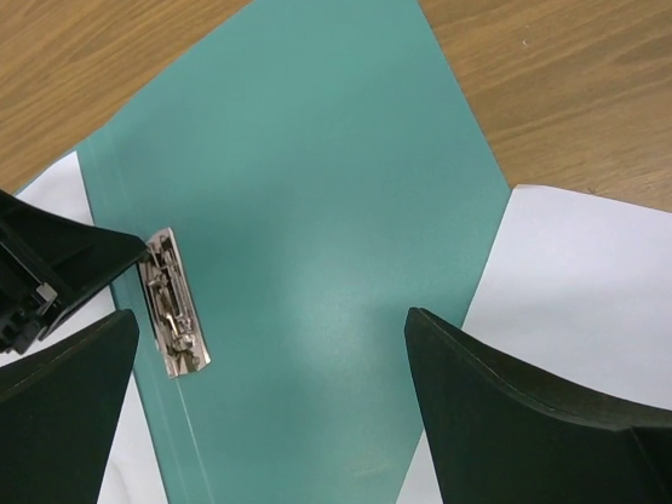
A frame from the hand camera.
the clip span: 10 cm
